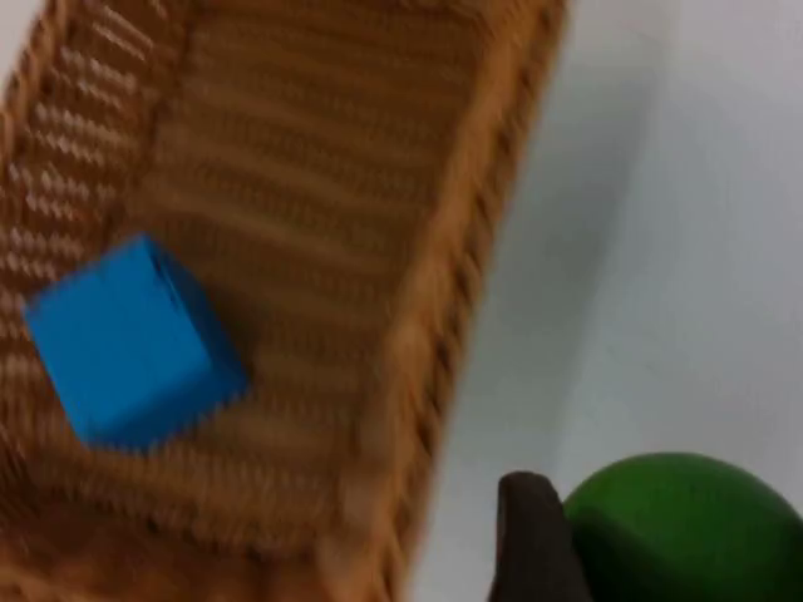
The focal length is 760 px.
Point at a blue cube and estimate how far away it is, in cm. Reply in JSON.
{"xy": [138, 354], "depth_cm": 25.2}
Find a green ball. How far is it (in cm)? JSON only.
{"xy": [670, 527], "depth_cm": 10.4}
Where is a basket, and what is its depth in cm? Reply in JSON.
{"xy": [316, 151], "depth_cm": 32.5}
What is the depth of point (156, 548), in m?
0.28
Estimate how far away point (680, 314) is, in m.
0.31
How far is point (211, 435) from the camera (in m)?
0.30
